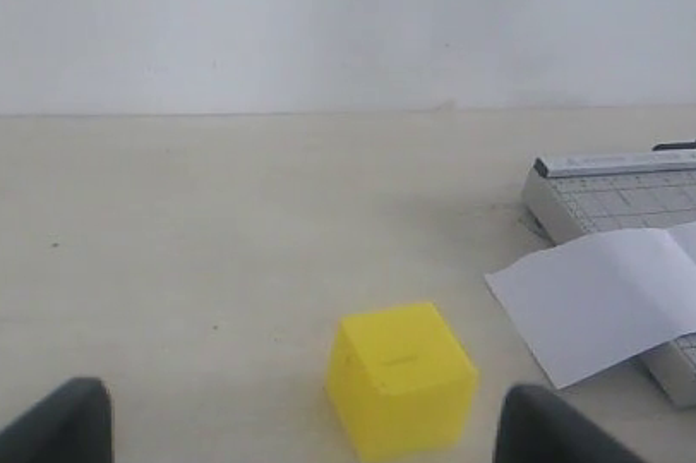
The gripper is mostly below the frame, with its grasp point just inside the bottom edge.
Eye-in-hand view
How far do the arm's fingertips sit from the cube at (x=402, y=376) in millimetres? A rough figure will do. Leave out the unit. 329
